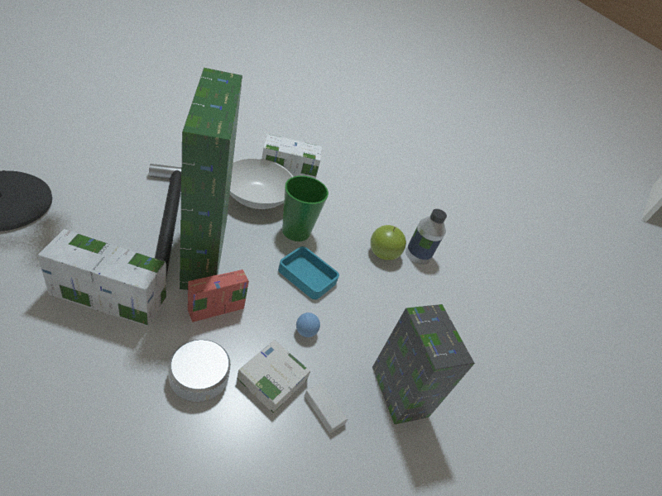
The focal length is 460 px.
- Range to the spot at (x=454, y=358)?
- About 601 millimeters
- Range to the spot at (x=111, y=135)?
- About 1019 millimeters
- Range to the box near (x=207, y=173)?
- About 610 millimeters
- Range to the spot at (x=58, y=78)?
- About 1130 millimeters
